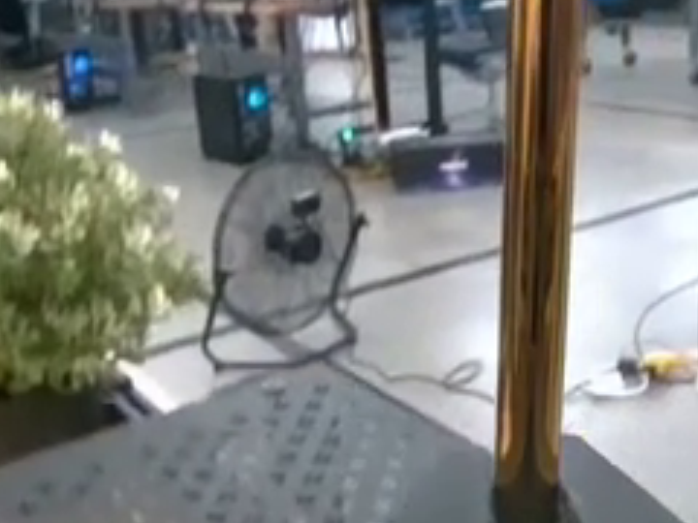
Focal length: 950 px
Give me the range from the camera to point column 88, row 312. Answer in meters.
Close to 0.46 m.
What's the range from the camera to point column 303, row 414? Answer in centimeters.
It's about 32 cm away.
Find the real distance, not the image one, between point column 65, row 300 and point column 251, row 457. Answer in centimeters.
I'd say 19 cm.
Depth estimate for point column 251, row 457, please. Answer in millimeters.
It's about 294 mm away.
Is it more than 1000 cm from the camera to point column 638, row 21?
No
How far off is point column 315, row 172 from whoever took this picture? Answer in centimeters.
Depth: 275 cm.
